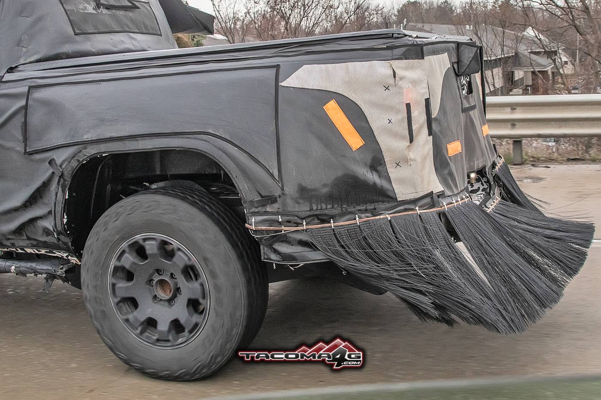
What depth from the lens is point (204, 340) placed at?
3119 millimetres

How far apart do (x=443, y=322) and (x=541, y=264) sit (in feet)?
2.27

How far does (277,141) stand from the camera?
297 centimetres

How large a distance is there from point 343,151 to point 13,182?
5.61 ft

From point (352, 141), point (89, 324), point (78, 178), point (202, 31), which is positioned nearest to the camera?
point (352, 141)

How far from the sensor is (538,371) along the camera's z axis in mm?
3254

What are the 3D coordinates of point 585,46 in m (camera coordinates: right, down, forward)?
(6.16, -3.33, 15.01)

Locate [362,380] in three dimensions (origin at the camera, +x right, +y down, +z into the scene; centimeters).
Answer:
(29, 83, 321)

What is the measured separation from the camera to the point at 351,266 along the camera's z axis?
2.93 m

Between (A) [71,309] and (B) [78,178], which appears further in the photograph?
(A) [71,309]

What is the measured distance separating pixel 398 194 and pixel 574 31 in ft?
50.0

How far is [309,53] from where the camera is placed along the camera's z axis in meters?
2.94

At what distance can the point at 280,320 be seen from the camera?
4.17m

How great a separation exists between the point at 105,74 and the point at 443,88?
5.19 ft

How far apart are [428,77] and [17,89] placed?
2.00 metres

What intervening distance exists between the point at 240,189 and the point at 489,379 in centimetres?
135

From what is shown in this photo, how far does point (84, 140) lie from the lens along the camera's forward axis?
325cm

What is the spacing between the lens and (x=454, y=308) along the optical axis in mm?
2918

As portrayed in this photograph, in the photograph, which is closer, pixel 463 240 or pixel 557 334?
pixel 463 240

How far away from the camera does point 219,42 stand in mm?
13758

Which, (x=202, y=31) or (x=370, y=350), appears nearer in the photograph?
(x=370, y=350)

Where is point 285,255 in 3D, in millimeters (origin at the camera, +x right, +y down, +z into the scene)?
(-66, 242, 3006)

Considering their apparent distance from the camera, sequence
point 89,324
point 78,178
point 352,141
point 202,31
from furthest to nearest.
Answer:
point 202,31
point 89,324
point 78,178
point 352,141
